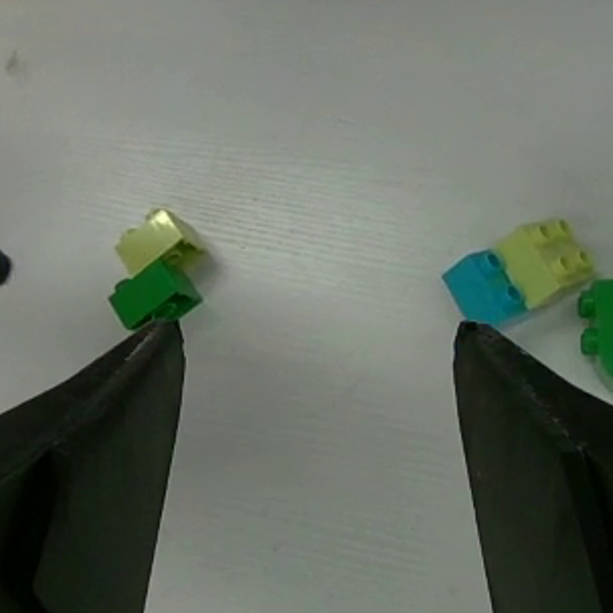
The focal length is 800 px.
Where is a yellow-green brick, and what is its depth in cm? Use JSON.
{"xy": [545, 259], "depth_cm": 33.2}
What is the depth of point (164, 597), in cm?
36.4
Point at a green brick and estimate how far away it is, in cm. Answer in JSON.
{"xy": [156, 292], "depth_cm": 37.2}
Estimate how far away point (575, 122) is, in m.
0.377
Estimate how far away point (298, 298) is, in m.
0.387
